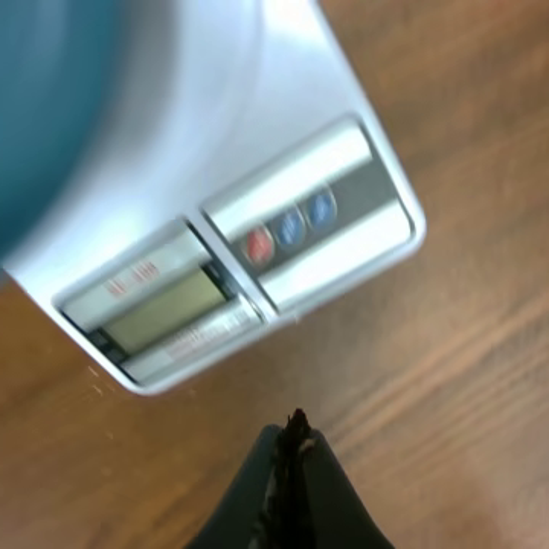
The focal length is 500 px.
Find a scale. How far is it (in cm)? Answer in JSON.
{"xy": [237, 211], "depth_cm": 19.0}
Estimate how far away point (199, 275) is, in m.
0.201
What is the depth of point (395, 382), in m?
0.248
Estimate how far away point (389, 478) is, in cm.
27.2
